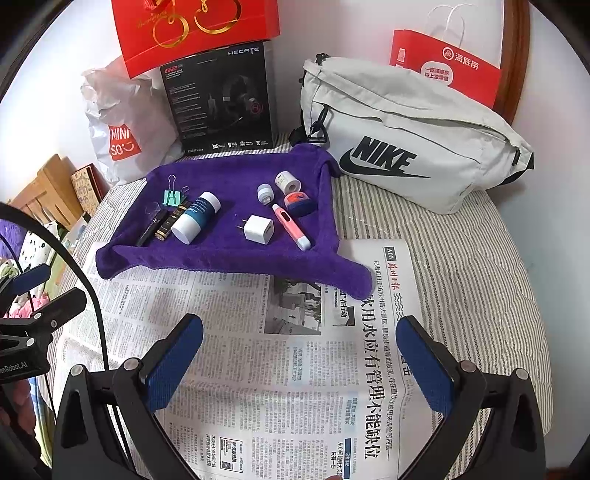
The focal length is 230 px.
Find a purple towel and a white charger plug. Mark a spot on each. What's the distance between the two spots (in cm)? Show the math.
Purple towel: at (229, 259), depth: about 25.0 cm
White charger plug: at (258, 229), depth: about 27.4 cm
Offset across the image: about 4.7 cm
Depth offset = 27.4 - 25.0 = 2.4 cm
Distance = sqrt(offset across the image^2 + depth offset^2) = sqrt(4.7^2 + 2.4^2) = 5.3 cm
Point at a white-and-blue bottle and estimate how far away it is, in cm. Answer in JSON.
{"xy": [195, 218], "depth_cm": 28.5}
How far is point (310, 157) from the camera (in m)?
0.356
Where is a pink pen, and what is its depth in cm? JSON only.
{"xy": [291, 225], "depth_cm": 28.8}
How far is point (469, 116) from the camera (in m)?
0.209
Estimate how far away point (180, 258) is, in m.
0.254
